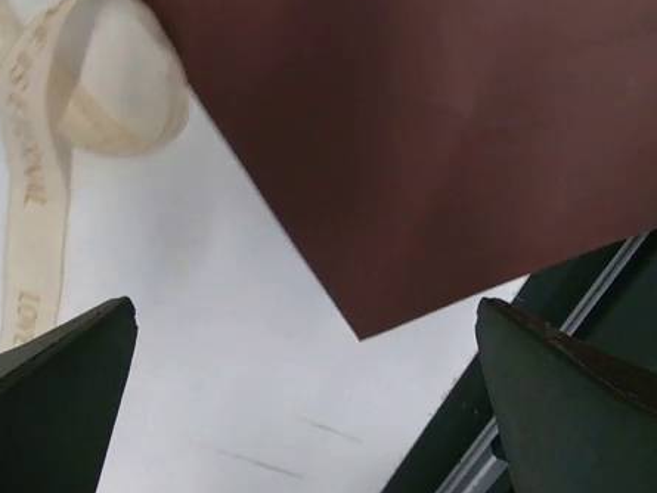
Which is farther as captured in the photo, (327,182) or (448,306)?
(448,306)

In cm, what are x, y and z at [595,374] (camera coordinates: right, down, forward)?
(4.3, 2.0, 9.4)

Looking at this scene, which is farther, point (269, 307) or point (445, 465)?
point (445, 465)

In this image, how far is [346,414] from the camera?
29.0 cm

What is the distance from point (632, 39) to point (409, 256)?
0.365ft

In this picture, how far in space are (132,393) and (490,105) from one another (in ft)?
0.714

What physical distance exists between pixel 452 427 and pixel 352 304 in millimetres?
91

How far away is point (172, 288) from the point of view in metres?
0.258

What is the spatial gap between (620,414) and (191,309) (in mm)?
209

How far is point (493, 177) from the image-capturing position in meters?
0.224

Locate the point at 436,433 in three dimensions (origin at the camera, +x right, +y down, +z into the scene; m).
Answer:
(0.055, 0.095, 0.295)

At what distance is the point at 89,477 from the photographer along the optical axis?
4.64 inches

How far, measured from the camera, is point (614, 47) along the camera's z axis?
0.199 metres

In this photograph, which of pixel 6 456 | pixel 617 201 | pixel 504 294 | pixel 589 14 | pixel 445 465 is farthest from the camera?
pixel 445 465

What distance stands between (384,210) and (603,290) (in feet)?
0.327

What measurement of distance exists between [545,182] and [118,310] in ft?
0.539

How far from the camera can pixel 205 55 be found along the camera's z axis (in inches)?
8.17

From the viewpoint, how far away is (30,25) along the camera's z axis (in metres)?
0.205

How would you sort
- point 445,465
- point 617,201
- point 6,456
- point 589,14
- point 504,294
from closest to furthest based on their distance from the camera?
point 6,456, point 589,14, point 617,201, point 504,294, point 445,465

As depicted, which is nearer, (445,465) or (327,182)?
(327,182)

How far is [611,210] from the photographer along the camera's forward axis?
0.746ft

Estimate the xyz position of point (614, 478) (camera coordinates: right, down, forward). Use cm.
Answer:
(4.1, 3.3, 8.4)

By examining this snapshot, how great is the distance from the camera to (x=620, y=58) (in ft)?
0.657
